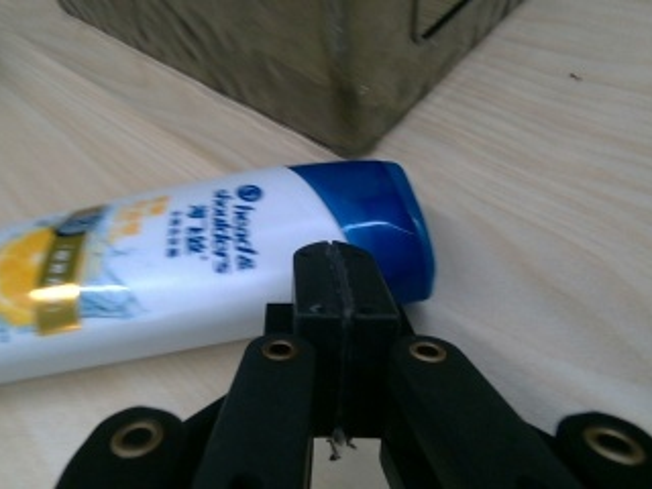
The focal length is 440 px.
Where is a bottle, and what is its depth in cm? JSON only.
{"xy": [145, 276], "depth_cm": 12.6}
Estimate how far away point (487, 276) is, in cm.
14.2
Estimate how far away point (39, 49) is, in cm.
27.7
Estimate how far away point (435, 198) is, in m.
0.16
